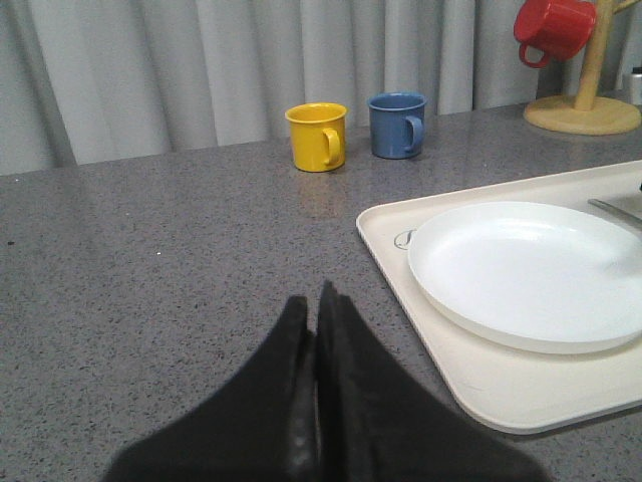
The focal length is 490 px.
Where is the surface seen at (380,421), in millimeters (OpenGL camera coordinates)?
(8, -27, -67)

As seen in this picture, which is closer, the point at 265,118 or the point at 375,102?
the point at 375,102

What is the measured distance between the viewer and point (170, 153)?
0.715 meters

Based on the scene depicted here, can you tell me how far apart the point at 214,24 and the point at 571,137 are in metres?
0.491

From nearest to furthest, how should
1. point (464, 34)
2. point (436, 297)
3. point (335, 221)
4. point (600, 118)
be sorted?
1. point (436, 297)
2. point (335, 221)
3. point (600, 118)
4. point (464, 34)

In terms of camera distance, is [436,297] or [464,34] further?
[464,34]

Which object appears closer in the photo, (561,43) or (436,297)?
(436,297)

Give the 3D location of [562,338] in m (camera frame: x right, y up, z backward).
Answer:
(0.159, -0.079, -0.328)

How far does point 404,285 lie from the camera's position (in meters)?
0.394

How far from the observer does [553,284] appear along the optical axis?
0.378 m

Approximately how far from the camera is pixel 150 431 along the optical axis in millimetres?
289

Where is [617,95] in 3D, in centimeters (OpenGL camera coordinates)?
(47.2, 19.6, -79.3)

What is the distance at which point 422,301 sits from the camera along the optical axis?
0.375 meters

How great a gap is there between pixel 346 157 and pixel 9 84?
44.0 cm

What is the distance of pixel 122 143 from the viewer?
2.276ft

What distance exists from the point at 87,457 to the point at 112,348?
8.8cm

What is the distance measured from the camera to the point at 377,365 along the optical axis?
84mm

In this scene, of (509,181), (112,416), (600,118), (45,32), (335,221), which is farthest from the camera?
(600,118)

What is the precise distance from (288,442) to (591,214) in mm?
482

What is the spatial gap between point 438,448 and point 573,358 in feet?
0.981

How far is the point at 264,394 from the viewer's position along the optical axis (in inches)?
2.95

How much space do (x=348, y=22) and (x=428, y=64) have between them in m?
0.144

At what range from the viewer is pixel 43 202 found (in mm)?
592
